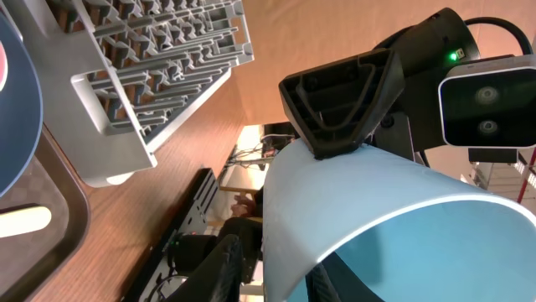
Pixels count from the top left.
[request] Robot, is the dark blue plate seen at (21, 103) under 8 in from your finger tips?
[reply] no
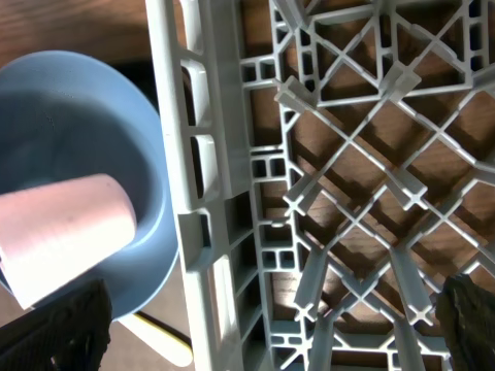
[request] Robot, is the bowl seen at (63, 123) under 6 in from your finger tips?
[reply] no
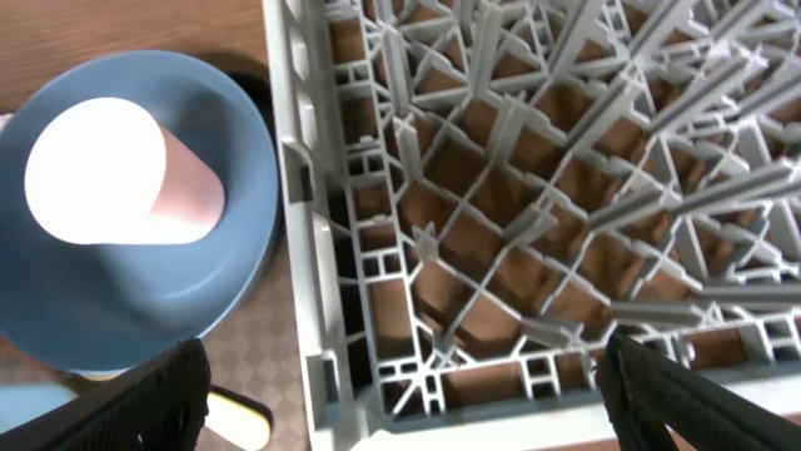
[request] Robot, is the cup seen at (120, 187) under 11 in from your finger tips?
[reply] yes
